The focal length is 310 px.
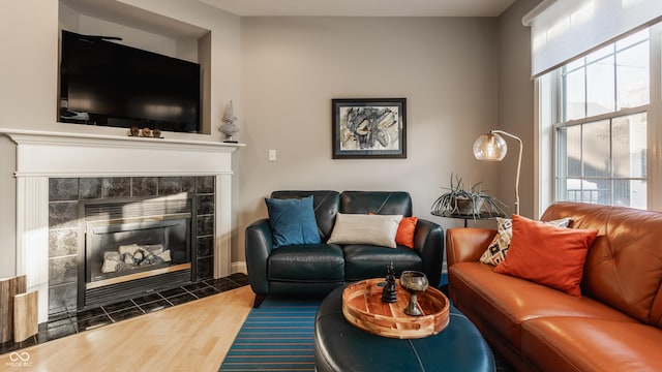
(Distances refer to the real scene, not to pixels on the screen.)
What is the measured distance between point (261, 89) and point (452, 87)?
6.69 feet

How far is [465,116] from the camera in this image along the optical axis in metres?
3.29

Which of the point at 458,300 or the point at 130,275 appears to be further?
the point at 130,275

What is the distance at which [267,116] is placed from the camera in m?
3.29

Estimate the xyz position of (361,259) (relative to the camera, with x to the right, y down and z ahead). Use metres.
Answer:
(0.24, 0.58, 2.40)

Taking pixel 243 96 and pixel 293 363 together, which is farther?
pixel 243 96

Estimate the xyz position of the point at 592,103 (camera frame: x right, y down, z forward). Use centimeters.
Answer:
(187, -59, 220)

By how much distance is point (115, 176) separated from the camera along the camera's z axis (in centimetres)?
250

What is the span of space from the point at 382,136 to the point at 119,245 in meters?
2.65

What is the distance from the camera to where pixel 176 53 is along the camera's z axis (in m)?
3.21

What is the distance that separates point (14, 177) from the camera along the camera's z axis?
2100 millimetres

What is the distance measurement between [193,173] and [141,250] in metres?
0.82

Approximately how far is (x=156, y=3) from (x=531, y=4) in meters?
3.32

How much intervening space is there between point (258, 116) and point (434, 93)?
190 centimetres

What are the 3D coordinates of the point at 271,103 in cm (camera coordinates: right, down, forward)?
(-63, -88, 329)

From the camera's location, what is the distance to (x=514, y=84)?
2.96 metres

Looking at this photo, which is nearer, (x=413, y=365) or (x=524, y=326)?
(x=413, y=365)

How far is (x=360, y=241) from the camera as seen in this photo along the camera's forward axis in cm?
266

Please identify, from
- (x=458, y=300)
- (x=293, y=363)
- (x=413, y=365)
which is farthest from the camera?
(x=458, y=300)

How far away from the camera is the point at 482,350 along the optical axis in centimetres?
111

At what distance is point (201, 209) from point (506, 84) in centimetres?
327

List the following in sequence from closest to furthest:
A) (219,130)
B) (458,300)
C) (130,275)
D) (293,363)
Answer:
(293,363)
(458,300)
(130,275)
(219,130)

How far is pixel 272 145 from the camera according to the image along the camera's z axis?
3295 millimetres
